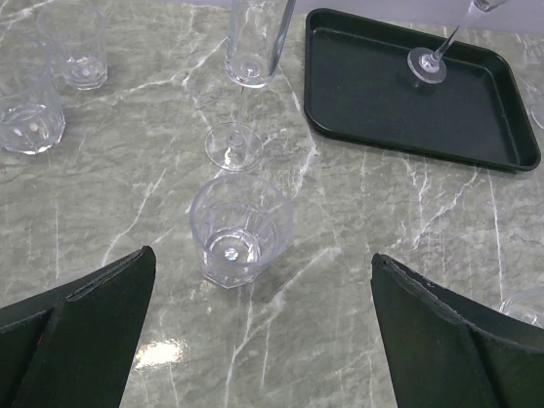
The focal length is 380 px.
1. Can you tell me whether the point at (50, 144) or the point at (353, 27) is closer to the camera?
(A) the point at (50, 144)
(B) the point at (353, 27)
(A) the point at (50, 144)
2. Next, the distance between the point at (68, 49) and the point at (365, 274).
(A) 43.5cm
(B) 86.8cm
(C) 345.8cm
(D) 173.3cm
(A) 43.5cm
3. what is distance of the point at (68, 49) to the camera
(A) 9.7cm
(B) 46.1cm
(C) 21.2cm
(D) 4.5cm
(B) 46.1cm
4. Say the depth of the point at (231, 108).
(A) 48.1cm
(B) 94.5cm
(A) 48.1cm
